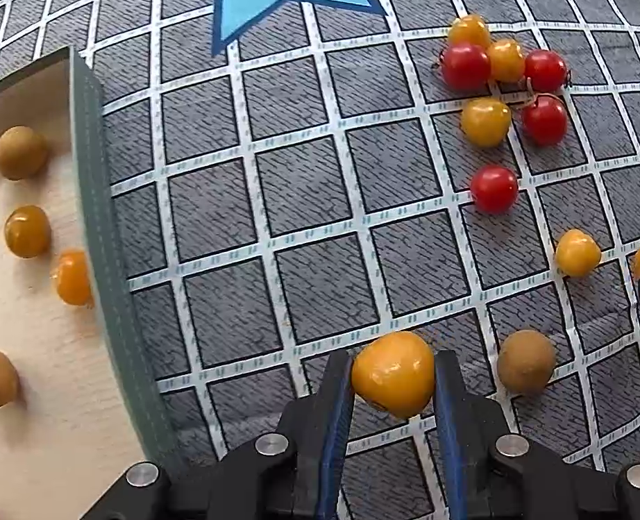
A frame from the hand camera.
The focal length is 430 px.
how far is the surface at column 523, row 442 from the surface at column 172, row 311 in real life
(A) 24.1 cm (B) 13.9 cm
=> B
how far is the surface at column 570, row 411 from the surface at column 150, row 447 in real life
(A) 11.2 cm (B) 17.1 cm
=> B
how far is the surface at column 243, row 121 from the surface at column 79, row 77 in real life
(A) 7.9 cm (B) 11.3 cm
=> A
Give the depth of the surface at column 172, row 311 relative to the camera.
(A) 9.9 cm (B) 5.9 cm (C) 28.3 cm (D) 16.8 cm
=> D
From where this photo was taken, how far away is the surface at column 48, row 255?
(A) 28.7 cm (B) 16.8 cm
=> B
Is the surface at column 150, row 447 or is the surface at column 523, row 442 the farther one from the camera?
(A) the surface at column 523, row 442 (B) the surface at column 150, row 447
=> B
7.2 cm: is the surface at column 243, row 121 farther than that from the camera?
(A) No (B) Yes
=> B
